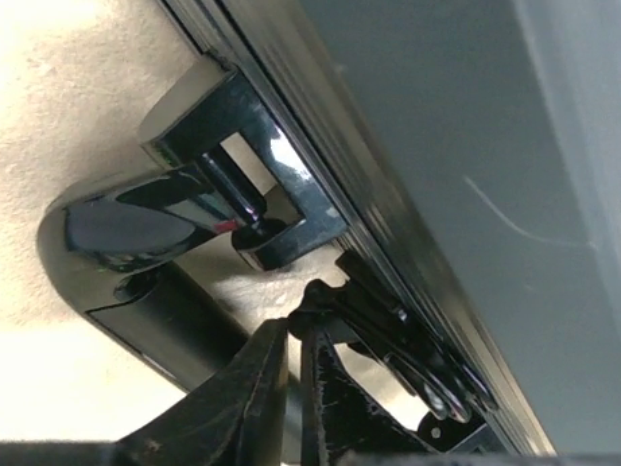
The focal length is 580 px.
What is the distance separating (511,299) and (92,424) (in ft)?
0.444

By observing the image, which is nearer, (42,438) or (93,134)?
(93,134)

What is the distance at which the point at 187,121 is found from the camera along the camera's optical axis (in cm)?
8.8

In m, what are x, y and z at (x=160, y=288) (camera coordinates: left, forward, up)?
(0.032, 0.127, -0.012)

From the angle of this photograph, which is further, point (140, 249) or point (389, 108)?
point (140, 249)

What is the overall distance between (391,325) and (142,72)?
78 millimetres

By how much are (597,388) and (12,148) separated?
0.390 ft

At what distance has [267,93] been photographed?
8.3cm

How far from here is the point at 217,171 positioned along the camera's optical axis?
0.097 metres

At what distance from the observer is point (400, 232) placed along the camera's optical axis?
74 mm

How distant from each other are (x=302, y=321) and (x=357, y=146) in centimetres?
8.7

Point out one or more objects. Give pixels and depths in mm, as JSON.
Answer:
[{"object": "glossy handle", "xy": [123, 228], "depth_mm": 110}, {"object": "black latch", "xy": [399, 349], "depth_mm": 122}]

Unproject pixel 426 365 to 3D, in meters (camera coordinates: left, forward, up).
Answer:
(-0.023, 0.117, -0.027)

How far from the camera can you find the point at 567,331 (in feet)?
0.232

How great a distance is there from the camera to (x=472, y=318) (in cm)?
7.4

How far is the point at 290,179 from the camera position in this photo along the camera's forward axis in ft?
0.322

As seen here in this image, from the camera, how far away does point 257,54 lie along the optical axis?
0.073 metres

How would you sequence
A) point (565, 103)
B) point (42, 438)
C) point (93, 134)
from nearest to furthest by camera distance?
point (565, 103), point (93, 134), point (42, 438)
